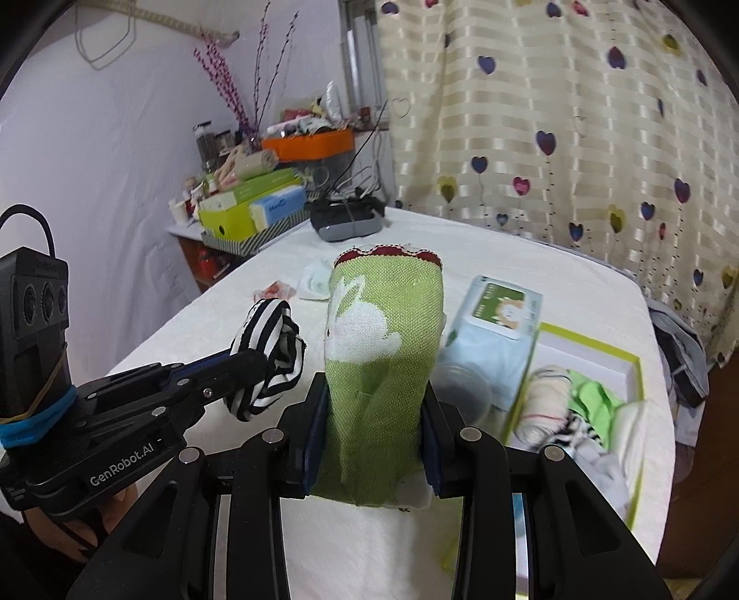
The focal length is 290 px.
(1) Find the white rabbit and give the pixel.
Solution: 384,333
(2) For this image, determine the depth of the spot at pixel 348,391. Round it.
Solution: 0.10 m
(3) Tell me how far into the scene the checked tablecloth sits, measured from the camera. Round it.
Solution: No checked tablecloth in this image
(4) What's the camera depth reading for the spot at pixel 461,464? Round it.
Solution: 0.07 m
(5) Locate the pale blue wipes pack with one point.
Solution: 499,333
